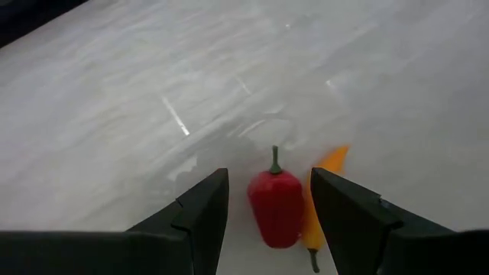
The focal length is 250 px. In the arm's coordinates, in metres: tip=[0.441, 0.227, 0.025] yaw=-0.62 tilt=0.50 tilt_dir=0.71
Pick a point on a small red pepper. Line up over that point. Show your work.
Small red pepper: pixel (273, 187)
Spot straight below the gripper: (269, 183)
Offset right in the image ≈ 0.002 m
Offset up in the image ≈ -0.001 m
Image right, in the arm's axes = (cos(yaw), sin(yaw)) = (cos(-0.62), sin(-0.62)) = (0.814, -0.581)
Image up, in the arm's axes = (-sin(yaw), cos(yaw)) = (0.581, 0.814)
Move = offset right × image right + offset up × image up = 0.002 × (0.814, -0.581) + (-0.001) × (0.581, 0.814) = (0.001, -0.002) m
Target = tip + move = (0.441, 0.227) + (0.001, -0.002) = (0.442, 0.225) m
Length of the move = √(0.001² + (-0.002)²) = 0.002 m
Lined up before moving (within 0.02 m)? 0.002 < 0.02, so yes
